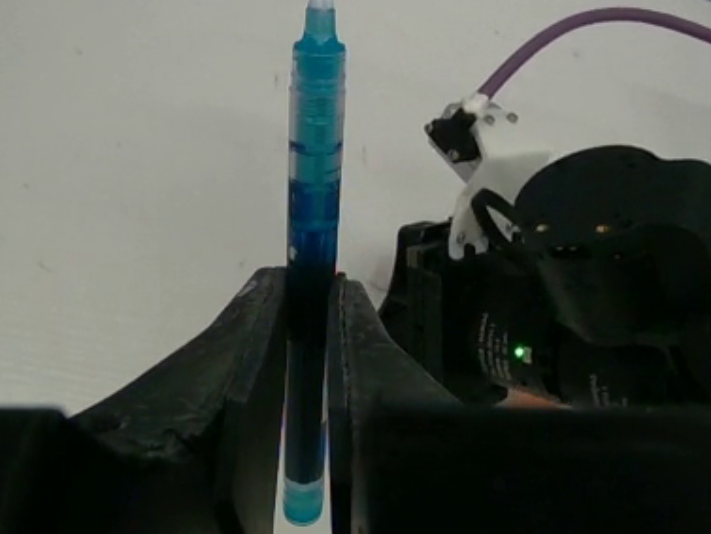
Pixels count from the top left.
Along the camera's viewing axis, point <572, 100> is six hundred forty-three millimetres out.
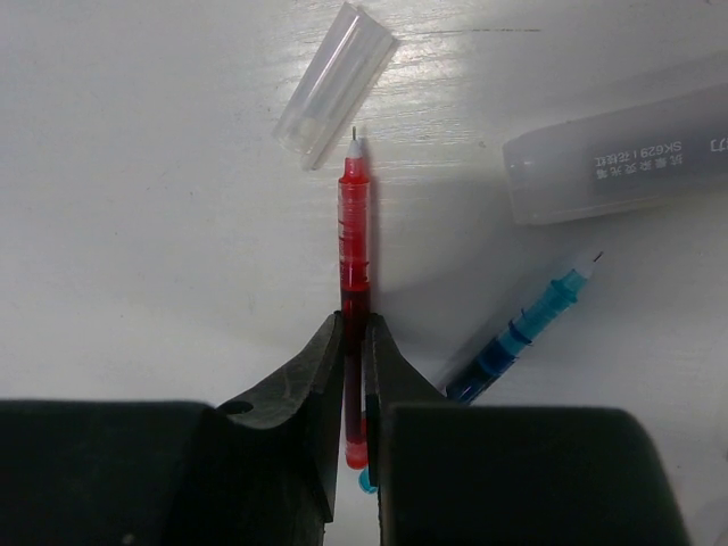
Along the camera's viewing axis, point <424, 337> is one hundred forty-six millimetres out.
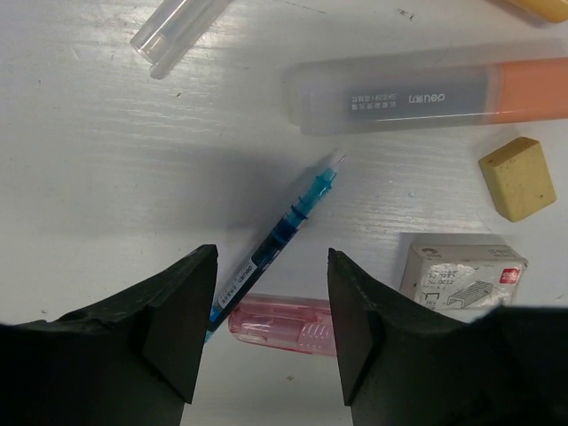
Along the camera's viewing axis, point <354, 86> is one hundred thirty-nine millimetres out.
